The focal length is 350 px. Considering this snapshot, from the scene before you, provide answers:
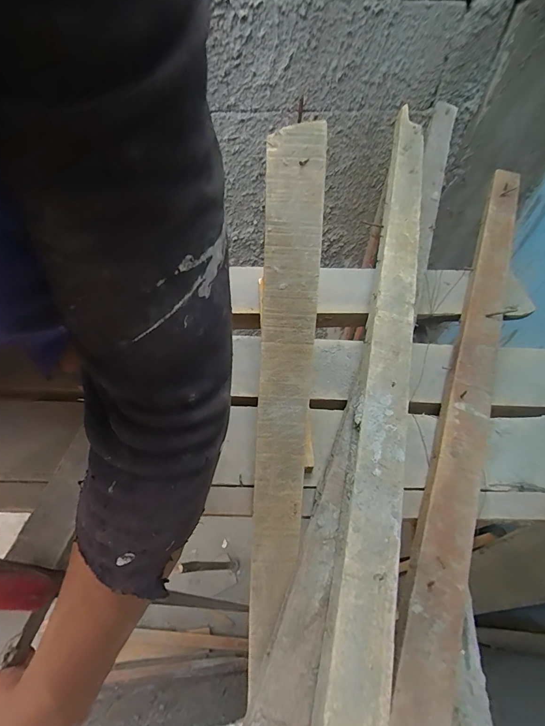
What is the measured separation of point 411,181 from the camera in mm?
610

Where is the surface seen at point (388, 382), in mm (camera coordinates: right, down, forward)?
(142, 24, 427)

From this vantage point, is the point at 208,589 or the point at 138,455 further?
the point at 208,589

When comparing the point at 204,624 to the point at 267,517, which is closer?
the point at 267,517

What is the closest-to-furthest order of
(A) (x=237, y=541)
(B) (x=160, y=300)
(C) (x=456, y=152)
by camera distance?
(B) (x=160, y=300) → (C) (x=456, y=152) → (A) (x=237, y=541)

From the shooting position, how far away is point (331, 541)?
0.370 m

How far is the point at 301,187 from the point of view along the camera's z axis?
0.323 m

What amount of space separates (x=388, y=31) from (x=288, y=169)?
71.8cm

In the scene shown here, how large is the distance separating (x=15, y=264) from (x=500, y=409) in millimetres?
576

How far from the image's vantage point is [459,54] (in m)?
0.801

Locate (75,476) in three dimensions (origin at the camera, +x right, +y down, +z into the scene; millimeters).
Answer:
(-222, 127, 394)

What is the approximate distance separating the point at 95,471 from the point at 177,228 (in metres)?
0.143

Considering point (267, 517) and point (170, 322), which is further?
point (267, 517)

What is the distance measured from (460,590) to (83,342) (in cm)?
42.0

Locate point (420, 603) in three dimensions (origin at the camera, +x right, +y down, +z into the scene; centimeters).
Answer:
(15.0, 24.2, 35.4)

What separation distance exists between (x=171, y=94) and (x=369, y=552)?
14.67 inches

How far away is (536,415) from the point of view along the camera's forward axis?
511 mm

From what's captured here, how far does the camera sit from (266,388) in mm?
358

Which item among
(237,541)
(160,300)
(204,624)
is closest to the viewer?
(160,300)

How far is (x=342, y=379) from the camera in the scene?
1.705 ft

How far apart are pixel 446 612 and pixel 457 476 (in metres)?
0.140

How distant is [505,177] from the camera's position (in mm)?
720

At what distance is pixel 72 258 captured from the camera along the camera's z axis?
143 mm
